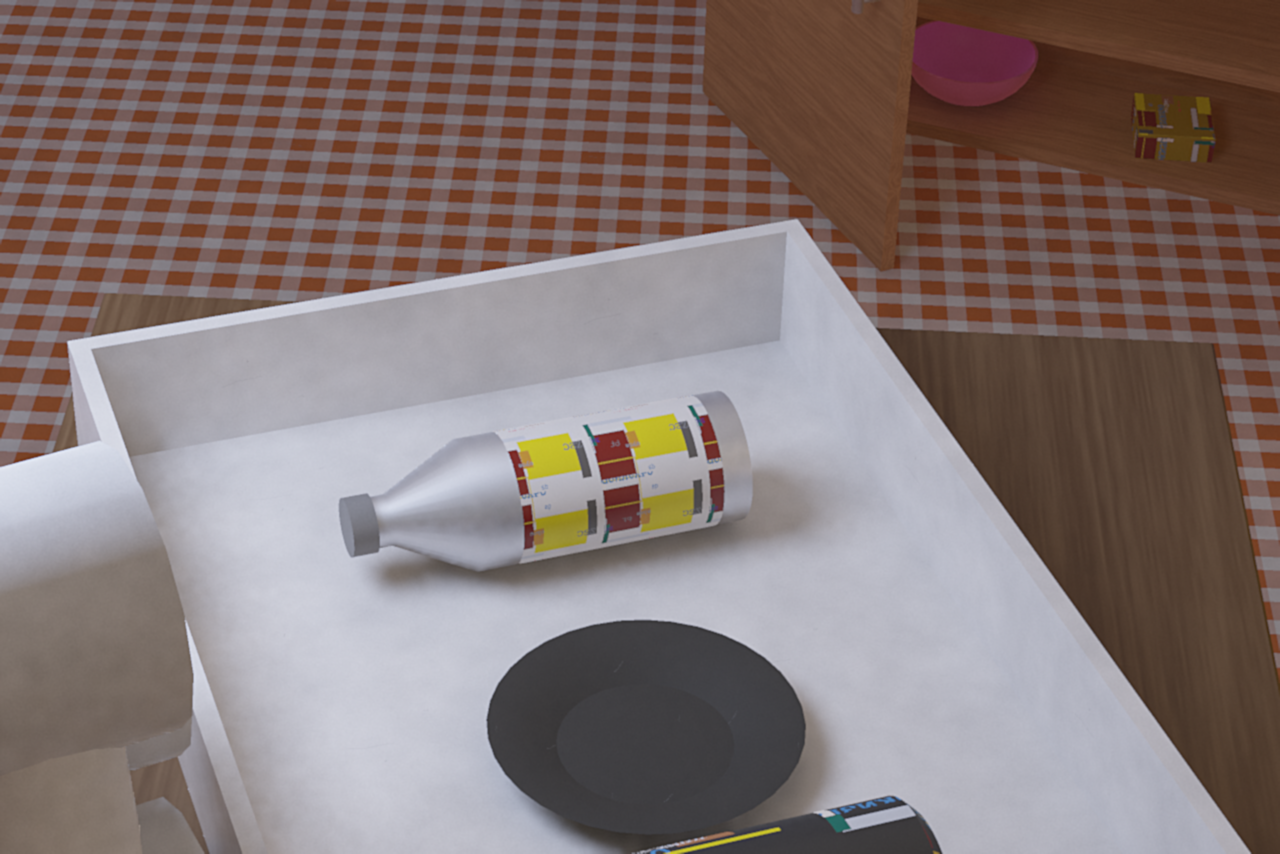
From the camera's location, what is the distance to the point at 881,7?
8.952 feet

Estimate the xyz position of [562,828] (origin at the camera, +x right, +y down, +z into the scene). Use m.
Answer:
(-0.035, 0.182, 1.373)

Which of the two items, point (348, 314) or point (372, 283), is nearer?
point (348, 314)

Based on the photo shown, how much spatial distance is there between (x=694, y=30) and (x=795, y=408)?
64.68 inches

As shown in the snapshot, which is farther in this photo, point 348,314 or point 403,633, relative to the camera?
point 348,314

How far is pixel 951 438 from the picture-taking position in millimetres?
1499

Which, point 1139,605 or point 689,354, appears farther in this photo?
point 689,354

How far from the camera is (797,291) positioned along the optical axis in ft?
5.411

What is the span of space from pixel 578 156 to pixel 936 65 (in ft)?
1.307

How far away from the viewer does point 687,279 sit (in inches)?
64.74

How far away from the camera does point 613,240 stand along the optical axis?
9.494 feet

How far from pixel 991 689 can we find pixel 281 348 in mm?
412

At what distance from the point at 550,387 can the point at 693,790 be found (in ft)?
1.077

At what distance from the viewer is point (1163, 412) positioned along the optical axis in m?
1.650

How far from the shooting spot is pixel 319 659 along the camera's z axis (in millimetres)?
1463

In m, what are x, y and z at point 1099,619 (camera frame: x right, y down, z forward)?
(0.228, 0.096, 1.507)

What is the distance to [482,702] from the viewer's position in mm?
1441
